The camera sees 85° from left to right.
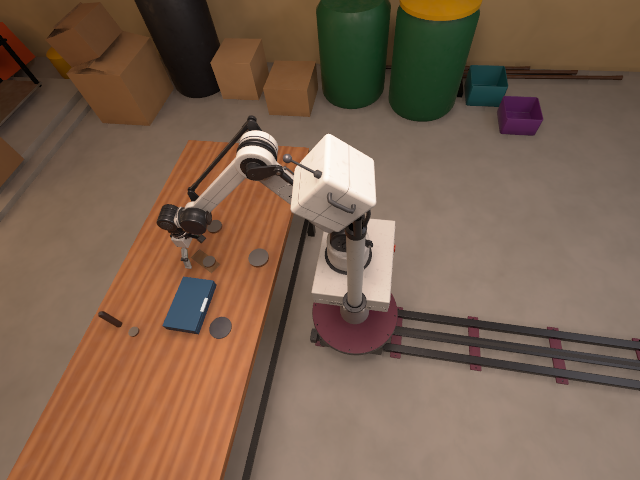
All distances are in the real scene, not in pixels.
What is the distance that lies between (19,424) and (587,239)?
3703 mm

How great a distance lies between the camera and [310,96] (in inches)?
125.34

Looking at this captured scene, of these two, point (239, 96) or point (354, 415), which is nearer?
point (354, 415)

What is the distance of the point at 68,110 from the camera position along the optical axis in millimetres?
3501

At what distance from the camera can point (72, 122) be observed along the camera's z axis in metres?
3.42

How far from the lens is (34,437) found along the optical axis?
1.23m

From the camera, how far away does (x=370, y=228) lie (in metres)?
1.48

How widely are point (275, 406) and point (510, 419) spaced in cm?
125.1

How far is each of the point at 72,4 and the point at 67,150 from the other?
168.3cm

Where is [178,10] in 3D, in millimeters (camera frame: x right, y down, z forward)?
(-1170, -1898, 2876)

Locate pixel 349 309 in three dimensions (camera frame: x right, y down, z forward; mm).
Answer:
(110, 258, 1291)

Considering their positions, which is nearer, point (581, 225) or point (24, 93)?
point (581, 225)

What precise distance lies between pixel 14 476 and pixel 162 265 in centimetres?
85.2

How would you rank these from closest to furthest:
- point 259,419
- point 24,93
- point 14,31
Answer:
point 259,419 → point 24,93 → point 14,31

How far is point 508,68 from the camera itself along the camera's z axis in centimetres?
337.6

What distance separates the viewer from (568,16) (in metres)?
2.97

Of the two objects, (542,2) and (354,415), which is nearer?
(354,415)

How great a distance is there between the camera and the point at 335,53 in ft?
9.35

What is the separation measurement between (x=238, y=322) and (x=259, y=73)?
2.81 meters

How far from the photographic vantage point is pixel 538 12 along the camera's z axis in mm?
2988

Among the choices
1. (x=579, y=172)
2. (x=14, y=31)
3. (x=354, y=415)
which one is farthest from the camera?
(x=14, y=31)

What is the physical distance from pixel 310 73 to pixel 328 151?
2.80 m

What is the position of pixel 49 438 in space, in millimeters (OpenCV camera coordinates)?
(-952, 699, 1224)
